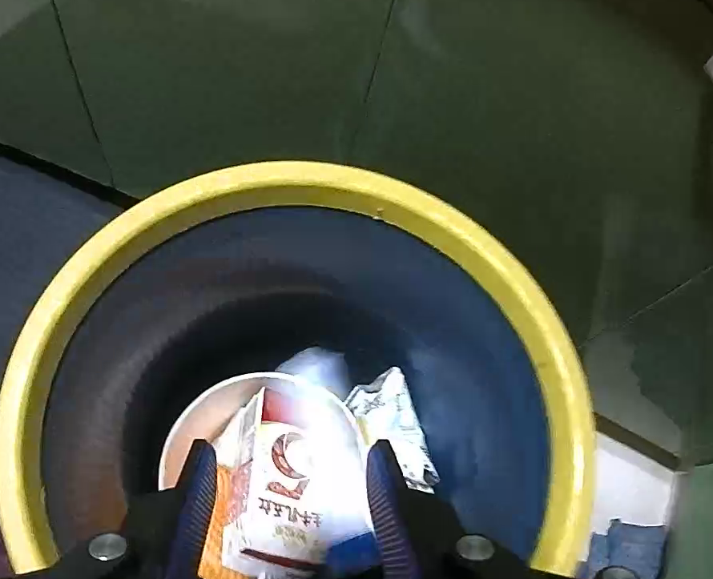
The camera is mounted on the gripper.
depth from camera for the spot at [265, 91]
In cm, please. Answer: 49.7
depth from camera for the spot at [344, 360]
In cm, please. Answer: 28.9
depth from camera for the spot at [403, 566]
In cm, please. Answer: 8.0
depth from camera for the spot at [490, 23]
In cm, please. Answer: 33.9
